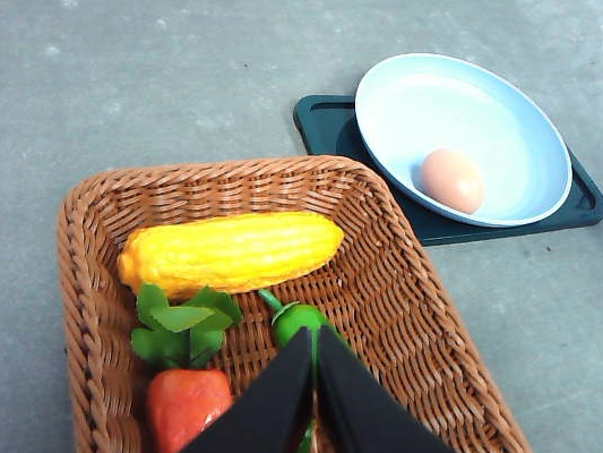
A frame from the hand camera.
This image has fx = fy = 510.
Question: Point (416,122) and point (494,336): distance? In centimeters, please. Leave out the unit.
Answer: 21.3

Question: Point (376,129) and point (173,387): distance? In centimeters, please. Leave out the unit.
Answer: 29.6

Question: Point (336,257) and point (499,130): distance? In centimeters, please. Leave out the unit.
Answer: 25.0

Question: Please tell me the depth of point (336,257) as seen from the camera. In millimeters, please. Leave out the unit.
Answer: 358

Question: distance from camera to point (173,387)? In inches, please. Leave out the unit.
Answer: 9.6

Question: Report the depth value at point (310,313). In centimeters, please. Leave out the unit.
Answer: 29.0

